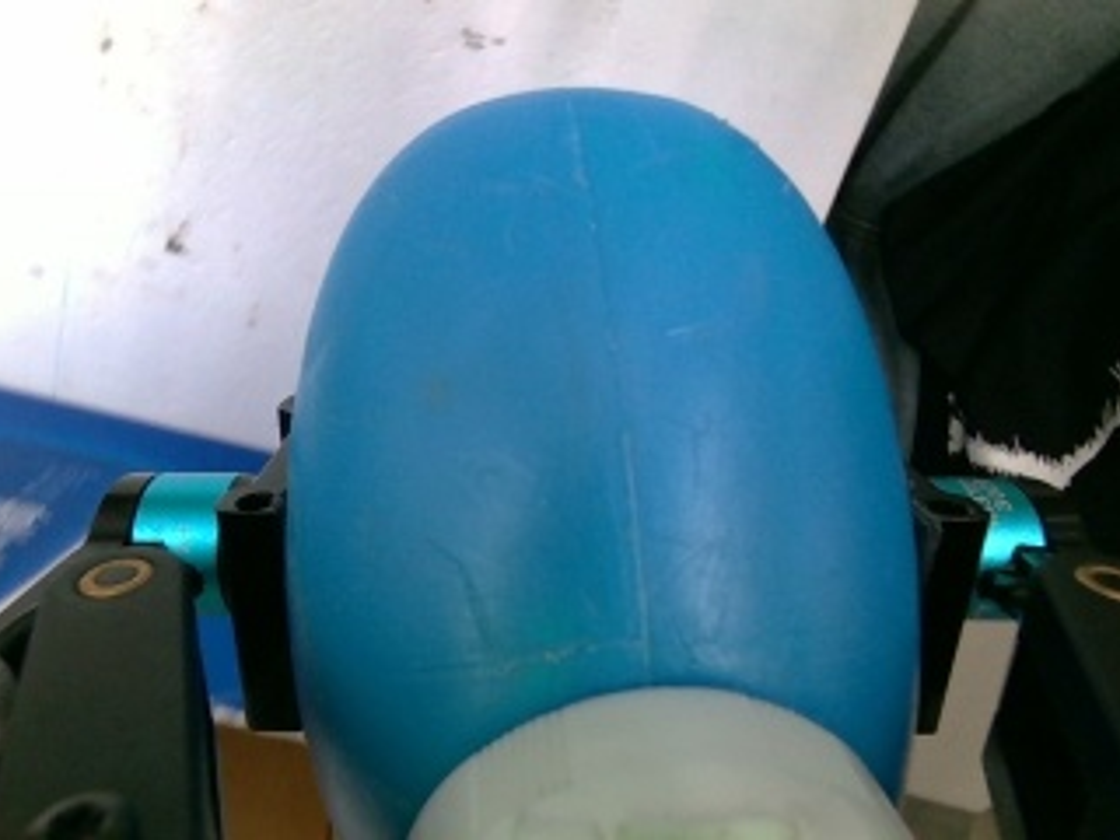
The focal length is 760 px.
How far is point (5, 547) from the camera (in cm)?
22.7
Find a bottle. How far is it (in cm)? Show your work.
Location: (600, 404)
Edge pixels: (292, 465), (901, 465)
Size in the image = 901 - 292 = 609 px
True size ≈ 5.9 cm
Depth = focal length · true size / size in the image = 760 · 5.9 / 609 = 7.4 cm
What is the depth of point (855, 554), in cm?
6.7
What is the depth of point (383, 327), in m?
0.07
